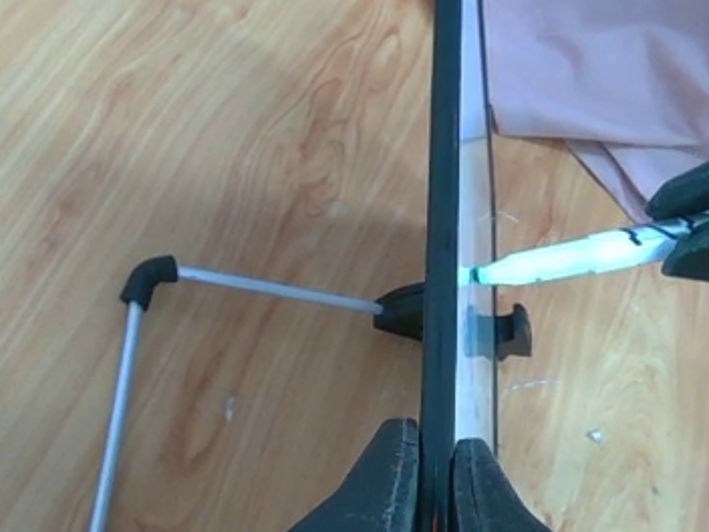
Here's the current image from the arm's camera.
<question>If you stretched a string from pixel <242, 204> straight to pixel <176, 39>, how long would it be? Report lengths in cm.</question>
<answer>8.6</answer>
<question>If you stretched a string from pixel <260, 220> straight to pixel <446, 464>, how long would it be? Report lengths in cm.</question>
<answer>26.1</answer>
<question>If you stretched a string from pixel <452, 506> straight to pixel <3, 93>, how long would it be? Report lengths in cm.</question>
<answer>30.4</answer>
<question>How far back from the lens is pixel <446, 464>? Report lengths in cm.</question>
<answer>12.8</answer>
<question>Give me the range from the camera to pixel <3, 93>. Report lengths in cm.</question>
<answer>36.0</answer>
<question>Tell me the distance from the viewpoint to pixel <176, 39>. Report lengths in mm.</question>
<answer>407</answer>
